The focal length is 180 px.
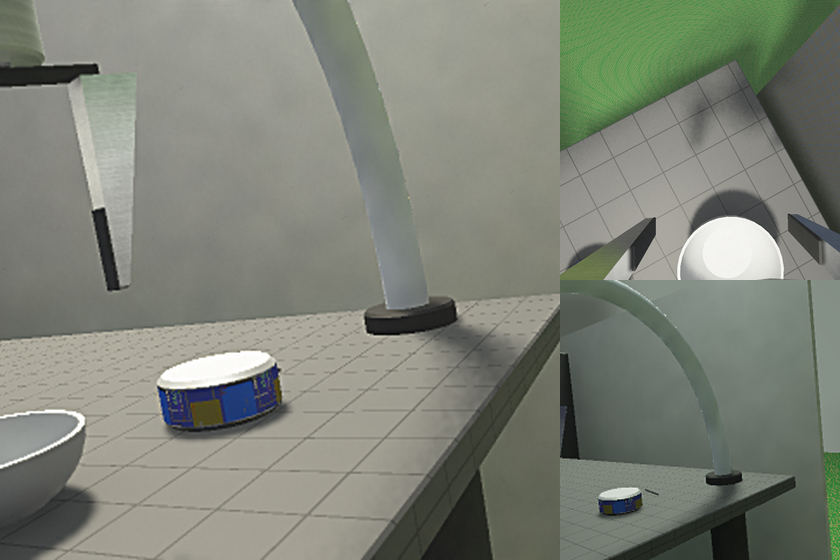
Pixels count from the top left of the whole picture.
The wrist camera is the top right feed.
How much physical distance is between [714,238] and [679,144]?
132 mm

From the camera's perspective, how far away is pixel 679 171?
25.3 cm

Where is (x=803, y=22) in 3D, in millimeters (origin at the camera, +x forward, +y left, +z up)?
(930, -542, 608)

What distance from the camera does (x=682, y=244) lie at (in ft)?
0.815

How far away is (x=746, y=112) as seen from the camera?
0.829ft

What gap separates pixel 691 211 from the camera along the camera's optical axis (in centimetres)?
25.0

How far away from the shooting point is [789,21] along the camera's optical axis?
36.76 inches

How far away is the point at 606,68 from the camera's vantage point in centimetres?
96.3

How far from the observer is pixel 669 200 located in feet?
0.826

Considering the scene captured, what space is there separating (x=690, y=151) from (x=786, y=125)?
52.5 centimetres

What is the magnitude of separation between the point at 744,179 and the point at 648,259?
0.165 m

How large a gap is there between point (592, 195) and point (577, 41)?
1033 millimetres

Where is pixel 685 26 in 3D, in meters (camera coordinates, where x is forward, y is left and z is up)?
(0.956, 0.071, 0.580)

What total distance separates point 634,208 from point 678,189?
0.063 metres

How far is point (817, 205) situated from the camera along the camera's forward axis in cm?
74.9

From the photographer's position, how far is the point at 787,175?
0.808 ft

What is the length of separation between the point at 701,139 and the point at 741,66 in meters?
0.806

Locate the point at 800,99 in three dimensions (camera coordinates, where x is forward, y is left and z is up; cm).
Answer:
(50.5, -28.2, 11.3)
